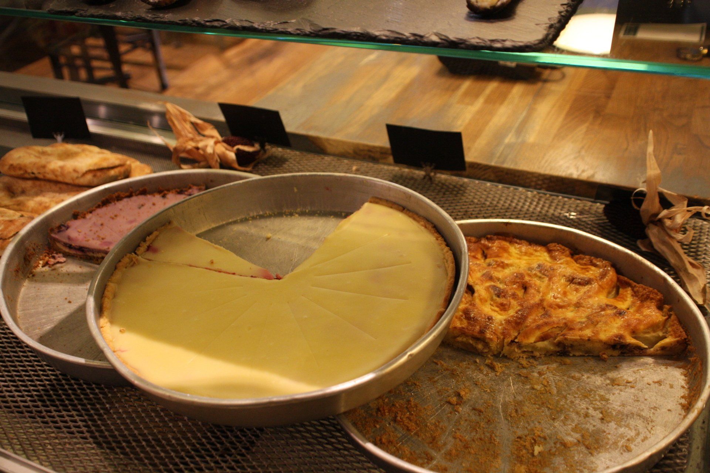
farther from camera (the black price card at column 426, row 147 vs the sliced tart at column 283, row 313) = black price card
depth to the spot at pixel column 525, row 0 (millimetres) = 595
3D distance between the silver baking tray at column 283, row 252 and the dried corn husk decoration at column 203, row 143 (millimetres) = 216
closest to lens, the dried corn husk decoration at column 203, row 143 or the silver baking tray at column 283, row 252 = silver baking tray
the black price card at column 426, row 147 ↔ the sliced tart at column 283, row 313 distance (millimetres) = 276
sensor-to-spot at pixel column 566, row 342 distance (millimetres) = 566
